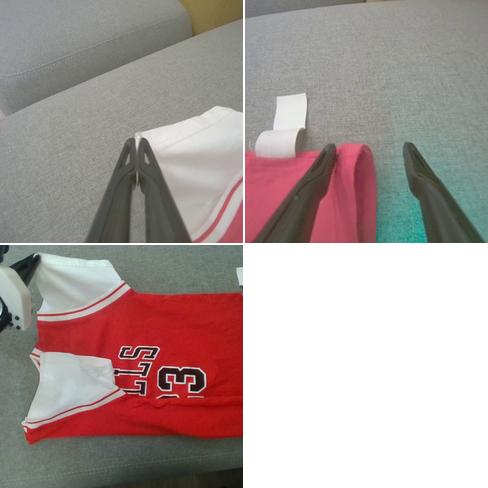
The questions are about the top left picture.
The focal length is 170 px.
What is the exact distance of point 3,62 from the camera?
353 millimetres

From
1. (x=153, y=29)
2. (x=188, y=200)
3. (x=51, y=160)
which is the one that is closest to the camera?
(x=188, y=200)

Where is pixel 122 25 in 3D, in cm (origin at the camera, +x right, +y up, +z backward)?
(0.4, 22.6, -39.7)

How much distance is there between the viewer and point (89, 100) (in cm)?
24.1

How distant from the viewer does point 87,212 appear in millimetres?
150

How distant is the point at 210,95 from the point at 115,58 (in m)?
0.256

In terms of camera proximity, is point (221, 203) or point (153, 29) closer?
point (221, 203)

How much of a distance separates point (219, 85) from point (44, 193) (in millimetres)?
254

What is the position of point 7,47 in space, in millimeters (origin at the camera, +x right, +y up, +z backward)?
(-238, 154, -365)

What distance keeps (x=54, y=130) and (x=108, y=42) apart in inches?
10.36

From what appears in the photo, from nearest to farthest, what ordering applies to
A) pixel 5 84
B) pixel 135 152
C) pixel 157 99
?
pixel 135 152, pixel 157 99, pixel 5 84

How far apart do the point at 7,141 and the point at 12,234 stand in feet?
0.366

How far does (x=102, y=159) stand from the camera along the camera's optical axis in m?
0.178

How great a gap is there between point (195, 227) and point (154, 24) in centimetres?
44.4

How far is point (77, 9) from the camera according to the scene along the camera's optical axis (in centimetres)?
41.1

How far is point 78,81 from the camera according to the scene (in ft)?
1.260

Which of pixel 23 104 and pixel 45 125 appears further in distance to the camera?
pixel 23 104

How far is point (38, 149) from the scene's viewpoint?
198 millimetres

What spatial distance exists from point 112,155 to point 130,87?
11.3 cm

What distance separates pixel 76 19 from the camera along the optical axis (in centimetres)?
39.3

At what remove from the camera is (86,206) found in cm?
15.3

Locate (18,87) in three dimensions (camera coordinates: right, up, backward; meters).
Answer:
(-0.206, 0.068, -0.350)
